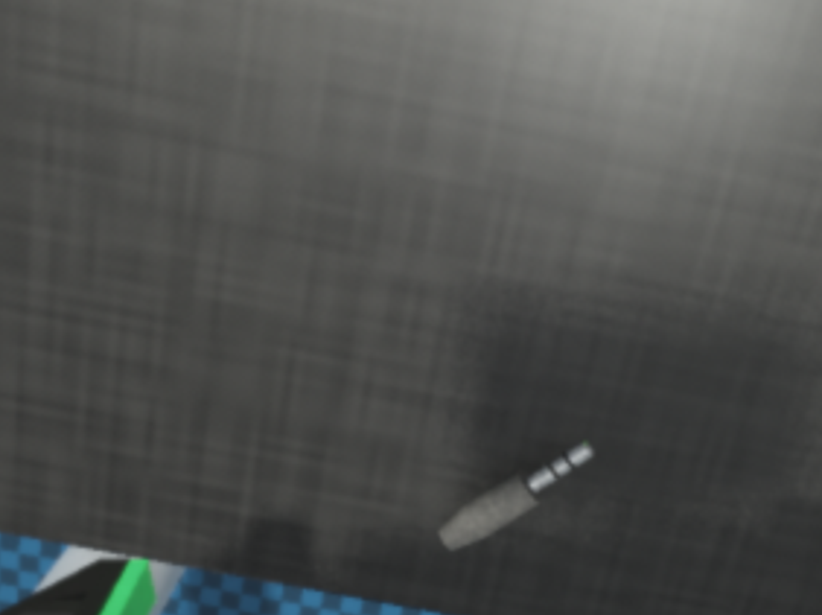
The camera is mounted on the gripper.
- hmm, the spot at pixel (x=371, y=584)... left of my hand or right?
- Left.
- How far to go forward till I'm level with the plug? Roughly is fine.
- Approx. 2 inches.
